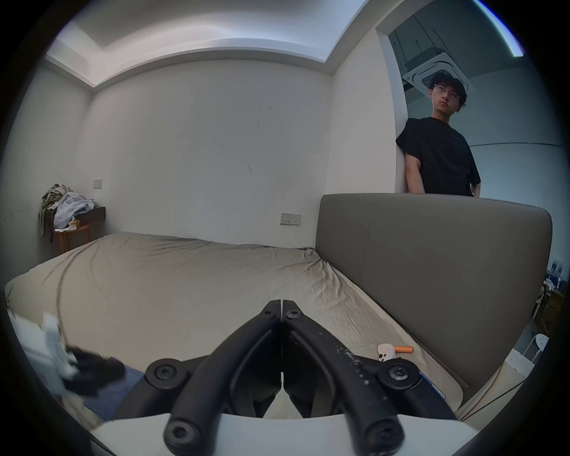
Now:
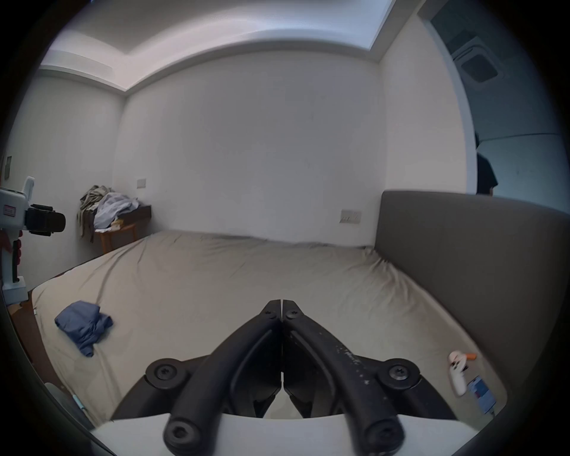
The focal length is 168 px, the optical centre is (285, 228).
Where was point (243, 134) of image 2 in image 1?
[193, 140]
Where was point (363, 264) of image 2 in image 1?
[300, 263]
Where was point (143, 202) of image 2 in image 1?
[98, 203]
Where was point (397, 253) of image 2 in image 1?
[332, 253]
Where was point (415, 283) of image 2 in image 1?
[348, 280]
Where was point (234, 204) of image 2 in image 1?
[181, 207]
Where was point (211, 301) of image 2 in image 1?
[150, 294]
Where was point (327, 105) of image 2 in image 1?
[274, 113]
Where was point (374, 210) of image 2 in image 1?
[314, 213]
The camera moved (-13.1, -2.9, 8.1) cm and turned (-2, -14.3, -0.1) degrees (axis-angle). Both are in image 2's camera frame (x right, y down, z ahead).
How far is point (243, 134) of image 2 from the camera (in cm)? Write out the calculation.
Match in image 1: (193, 140)
Lens distortion: too large to triangulate
Estimated depth ≈ 125.7 cm
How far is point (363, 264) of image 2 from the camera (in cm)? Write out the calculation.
Match in image 1: (300, 263)
Lens distortion: too large to triangulate
Estimated depth ≈ 101.1 cm
